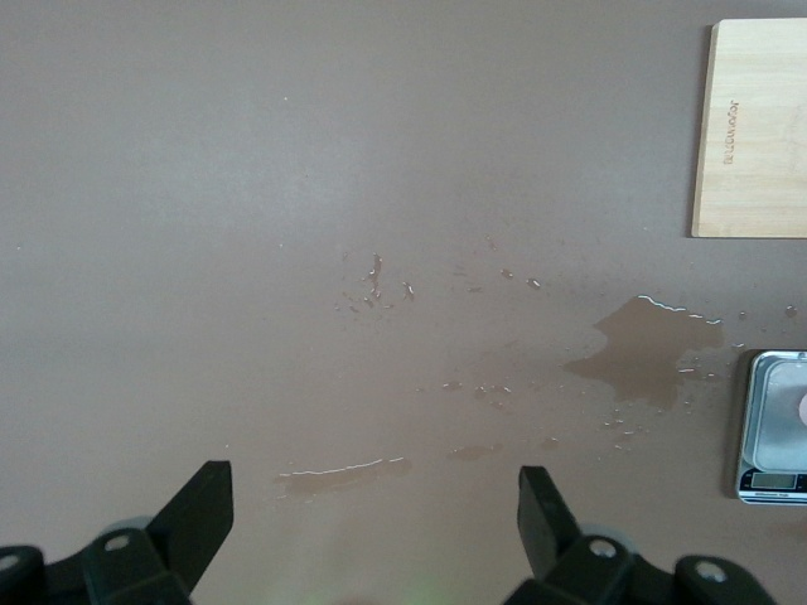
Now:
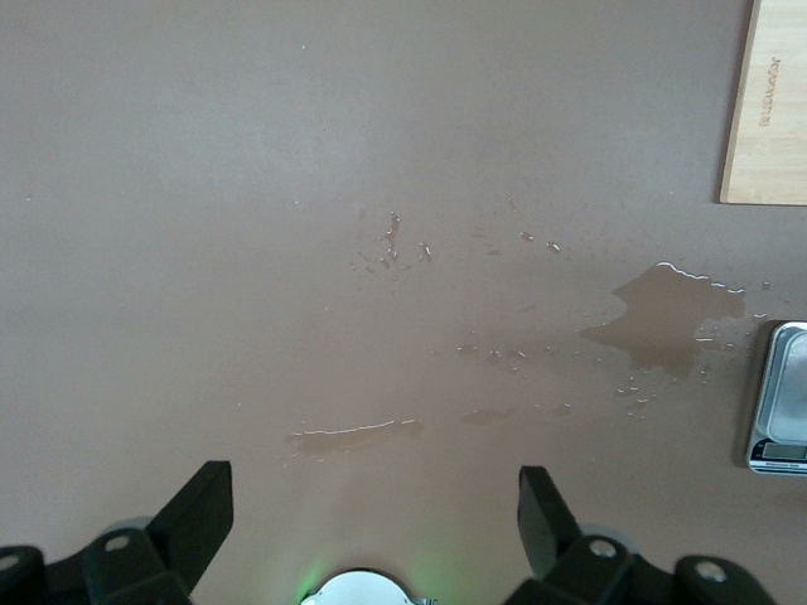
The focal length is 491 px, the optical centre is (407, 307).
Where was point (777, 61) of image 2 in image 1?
[735, 103]
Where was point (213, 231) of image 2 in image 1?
[200, 275]
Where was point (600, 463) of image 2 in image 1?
[590, 497]
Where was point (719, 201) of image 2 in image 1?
[691, 235]
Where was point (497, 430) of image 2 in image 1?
[485, 466]
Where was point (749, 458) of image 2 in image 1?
[738, 488]
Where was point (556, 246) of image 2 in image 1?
[536, 282]
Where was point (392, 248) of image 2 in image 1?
[376, 288]
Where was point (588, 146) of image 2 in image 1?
[562, 186]
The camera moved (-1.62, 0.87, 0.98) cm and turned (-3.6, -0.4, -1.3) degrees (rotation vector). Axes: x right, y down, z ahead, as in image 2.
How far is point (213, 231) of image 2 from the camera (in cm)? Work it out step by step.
Match in image 1: (200, 275)
Lens distortion: small
With the camera's turn undone = (200, 275) rotated by (3.6, 0.4, 1.3) degrees = (204, 239)
Shift in x = 204 - 213 = -9 px, too small to triangulate
Estimated depth: about 61.2 cm
